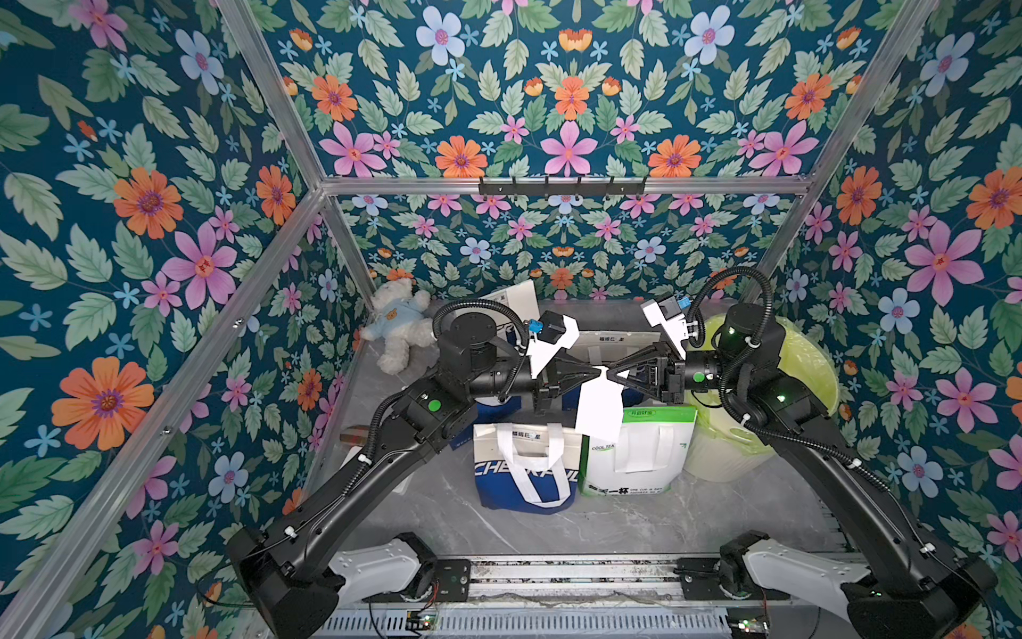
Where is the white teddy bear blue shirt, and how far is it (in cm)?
(398, 318), 106.4 cm
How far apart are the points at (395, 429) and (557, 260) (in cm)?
79.1
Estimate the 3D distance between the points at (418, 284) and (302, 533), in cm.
90.4
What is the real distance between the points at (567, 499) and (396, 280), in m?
0.81
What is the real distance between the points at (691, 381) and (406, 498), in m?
0.67
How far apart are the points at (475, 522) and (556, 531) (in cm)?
17.4
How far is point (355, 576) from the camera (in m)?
0.50
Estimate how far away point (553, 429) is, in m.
0.68
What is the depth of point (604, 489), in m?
0.81
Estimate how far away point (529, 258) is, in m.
1.15
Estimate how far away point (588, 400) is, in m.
0.61
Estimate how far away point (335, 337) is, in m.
1.07
